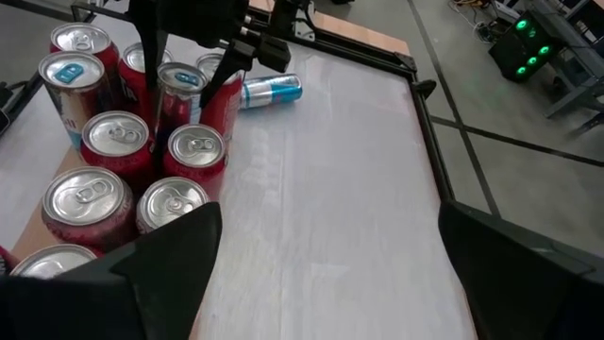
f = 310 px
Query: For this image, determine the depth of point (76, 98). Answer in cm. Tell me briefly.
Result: Looks like 29.3 centimetres.
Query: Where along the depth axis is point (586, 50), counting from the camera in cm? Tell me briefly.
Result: 288.5 centimetres or so.
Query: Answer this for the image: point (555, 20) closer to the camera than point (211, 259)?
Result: No.
